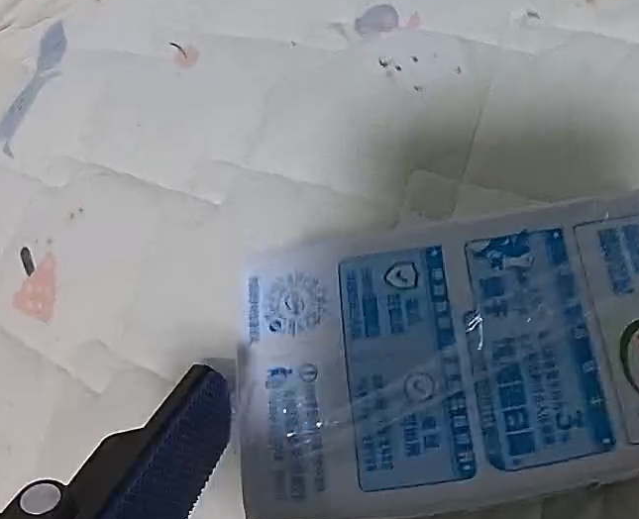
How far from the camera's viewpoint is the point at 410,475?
11.4 centimetres

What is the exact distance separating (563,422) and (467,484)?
22 mm

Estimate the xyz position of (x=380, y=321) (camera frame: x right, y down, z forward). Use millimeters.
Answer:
(13, 13, 130)

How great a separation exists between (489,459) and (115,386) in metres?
0.128

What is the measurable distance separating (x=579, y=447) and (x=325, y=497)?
0.051 meters

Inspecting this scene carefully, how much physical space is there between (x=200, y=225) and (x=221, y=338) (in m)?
0.043

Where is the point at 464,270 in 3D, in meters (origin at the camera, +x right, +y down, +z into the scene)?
(0.031, 0.003, 0.130)

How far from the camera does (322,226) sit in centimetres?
19.5

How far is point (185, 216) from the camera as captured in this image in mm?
214

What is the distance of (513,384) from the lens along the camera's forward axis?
0.115m

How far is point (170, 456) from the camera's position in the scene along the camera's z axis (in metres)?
0.098

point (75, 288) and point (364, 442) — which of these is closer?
point (364, 442)

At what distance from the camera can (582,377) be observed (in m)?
0.111

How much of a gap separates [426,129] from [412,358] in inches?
4.02

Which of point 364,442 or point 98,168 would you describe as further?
point 98,168

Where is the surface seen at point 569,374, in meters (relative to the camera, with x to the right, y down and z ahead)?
(0.048, 0.024, 0.113)

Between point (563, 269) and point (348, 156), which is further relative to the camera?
point (348, 156)

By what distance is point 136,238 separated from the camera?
216mm

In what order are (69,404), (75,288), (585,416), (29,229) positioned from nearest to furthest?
(585,416), (69,404), (75,288), (29,229)

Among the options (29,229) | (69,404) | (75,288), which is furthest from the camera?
(29,229)

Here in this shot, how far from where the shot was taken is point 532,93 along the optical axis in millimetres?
196

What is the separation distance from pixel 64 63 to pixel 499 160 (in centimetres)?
22.1

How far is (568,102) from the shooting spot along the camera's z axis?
191mm
